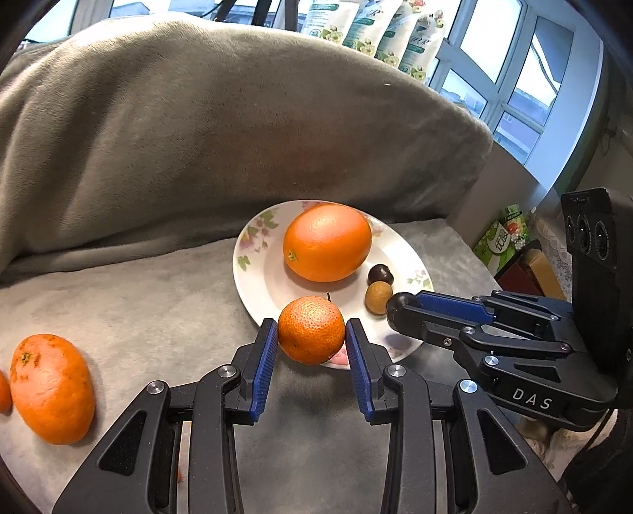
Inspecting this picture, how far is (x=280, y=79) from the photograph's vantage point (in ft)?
0.444

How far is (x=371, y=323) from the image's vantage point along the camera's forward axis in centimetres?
19.9

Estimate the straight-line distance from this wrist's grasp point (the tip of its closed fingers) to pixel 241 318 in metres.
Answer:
0.071

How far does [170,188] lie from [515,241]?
2.501 feet

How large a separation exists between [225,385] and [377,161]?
0.814 feet

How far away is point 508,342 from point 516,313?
2.18 inches

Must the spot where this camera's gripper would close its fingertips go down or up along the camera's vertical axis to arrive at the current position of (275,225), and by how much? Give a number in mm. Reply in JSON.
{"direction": "up", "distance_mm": 69}

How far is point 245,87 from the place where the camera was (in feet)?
0.420

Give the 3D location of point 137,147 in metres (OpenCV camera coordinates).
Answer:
(-0.119, -0.079, 0.121)

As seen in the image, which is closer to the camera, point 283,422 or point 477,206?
point 283,422

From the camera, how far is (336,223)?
7.13 inches

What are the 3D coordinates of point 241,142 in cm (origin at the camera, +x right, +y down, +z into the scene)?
(-5.2, -8.9, 15.9)

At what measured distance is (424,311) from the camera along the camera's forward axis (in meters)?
0.132

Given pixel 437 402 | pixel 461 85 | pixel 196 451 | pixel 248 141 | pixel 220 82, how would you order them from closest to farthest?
pixel 196 451 → pixel 437 402 → pixel 220 82 → pixel 248 141 → pixel 461 85

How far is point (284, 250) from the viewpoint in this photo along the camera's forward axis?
0.632 ft

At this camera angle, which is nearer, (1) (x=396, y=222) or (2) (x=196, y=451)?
(2) (x=196, y=451)

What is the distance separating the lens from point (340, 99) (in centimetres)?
16.7

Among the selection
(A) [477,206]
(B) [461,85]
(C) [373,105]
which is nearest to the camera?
(C) [373,105]

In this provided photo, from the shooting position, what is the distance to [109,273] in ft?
0.530

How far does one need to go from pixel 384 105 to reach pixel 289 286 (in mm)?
192

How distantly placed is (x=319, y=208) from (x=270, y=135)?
70 mm

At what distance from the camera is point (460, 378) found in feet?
0.596

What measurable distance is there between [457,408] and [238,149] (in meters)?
0.198

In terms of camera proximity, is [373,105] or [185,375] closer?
[185,375]

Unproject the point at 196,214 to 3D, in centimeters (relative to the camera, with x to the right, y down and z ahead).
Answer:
(-10.3, -4.3, 19.7)

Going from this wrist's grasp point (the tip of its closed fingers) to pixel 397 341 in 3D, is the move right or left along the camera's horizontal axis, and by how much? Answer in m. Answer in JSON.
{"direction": "right", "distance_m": 0.065}

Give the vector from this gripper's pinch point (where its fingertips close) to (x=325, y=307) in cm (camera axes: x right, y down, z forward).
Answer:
(0.7, -1.3, -1.2)
